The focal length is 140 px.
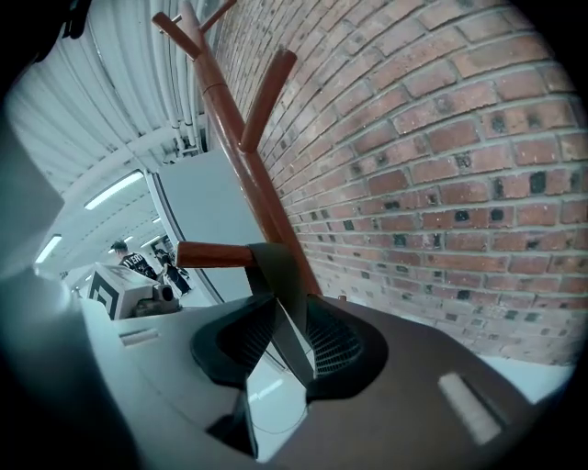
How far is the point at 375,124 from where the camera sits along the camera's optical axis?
252 millimetres

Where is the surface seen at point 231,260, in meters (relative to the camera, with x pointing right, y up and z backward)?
(-0.052, -0.024, -0.105)

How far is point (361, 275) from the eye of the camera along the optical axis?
55.5cm

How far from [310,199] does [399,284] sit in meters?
0.481

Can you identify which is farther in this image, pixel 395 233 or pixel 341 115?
pixel 395 233

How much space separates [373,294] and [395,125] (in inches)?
24.54

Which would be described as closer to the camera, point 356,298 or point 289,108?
point 289,108

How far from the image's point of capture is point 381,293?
0.496 metres

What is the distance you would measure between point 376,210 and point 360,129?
22.8cm

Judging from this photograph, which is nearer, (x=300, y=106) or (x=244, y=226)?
(x=300, y=106)

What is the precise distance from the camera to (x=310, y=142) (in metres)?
0.436

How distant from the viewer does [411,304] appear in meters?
0.386

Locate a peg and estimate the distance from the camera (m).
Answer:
(212,255), 0.100 m

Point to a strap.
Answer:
[275, 271]

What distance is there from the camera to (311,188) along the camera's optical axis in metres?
0.551

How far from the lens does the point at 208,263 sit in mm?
99

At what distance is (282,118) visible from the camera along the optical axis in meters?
0.465

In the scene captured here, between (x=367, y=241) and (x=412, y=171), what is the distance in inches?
10.68

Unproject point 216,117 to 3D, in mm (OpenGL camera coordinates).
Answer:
(-80, 116, -106)
